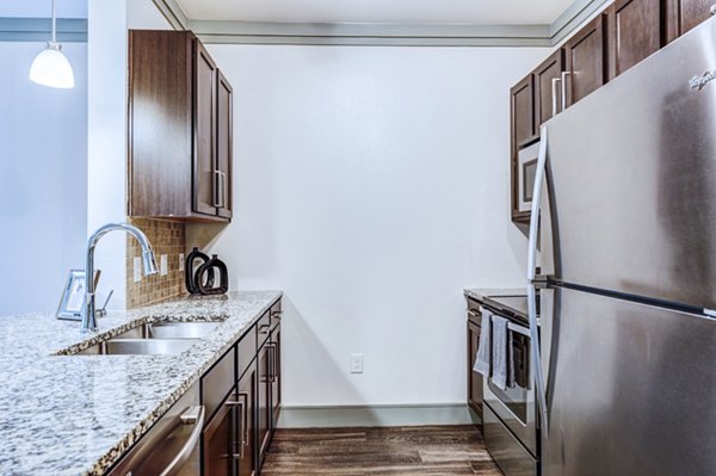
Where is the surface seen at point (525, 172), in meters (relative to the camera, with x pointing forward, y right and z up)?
(2.70, 1.01, 0.39)

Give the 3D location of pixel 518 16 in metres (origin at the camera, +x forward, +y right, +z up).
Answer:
(2.99, 1.07, 1.48)

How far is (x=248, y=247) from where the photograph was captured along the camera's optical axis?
3.05m

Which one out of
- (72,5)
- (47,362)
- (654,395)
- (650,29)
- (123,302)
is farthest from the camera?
(72,5)

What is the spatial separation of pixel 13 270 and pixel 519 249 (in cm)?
325

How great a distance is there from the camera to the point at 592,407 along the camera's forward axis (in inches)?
50.1

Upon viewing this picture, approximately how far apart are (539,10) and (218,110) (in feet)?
7.04

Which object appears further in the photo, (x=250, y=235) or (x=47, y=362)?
(x=250, y=235)

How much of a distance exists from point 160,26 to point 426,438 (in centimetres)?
296

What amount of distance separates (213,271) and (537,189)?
84.1 inches

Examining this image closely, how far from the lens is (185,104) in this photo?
2.21 meters

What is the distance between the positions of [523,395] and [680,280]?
4.24 ft

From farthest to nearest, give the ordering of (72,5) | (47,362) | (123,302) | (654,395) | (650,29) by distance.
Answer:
(72,5) → (123,302) → (650,29) → (47,362) → (654,395)

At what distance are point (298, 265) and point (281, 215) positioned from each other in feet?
1.19

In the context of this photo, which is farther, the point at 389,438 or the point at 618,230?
the point at 389,438

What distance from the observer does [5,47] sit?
109 inches

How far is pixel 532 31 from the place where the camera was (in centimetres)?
312

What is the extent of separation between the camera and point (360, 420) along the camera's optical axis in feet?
9.95

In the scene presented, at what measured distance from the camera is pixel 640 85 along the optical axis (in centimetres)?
109

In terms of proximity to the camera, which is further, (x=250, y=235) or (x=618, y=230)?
(x=250, y=235)

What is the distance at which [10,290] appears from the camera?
2.75 m

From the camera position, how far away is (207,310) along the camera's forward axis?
2182 millimetres

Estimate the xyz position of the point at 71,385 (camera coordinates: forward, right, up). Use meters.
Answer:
(1.04, -0.67, -0.34)
